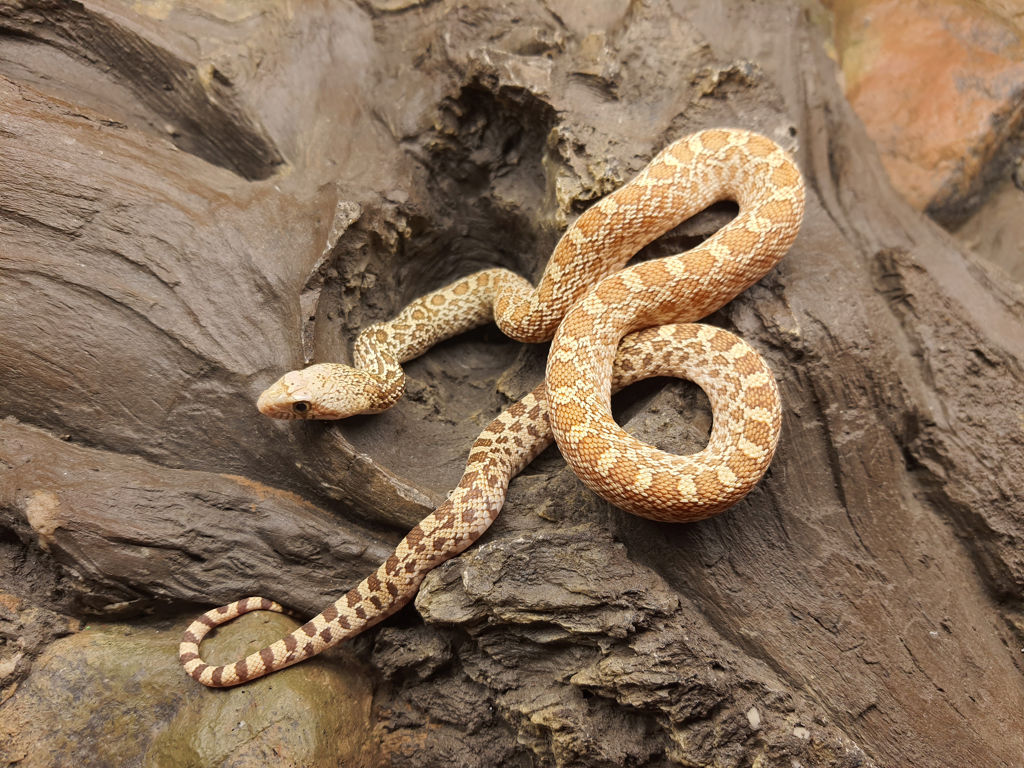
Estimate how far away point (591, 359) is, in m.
0.22
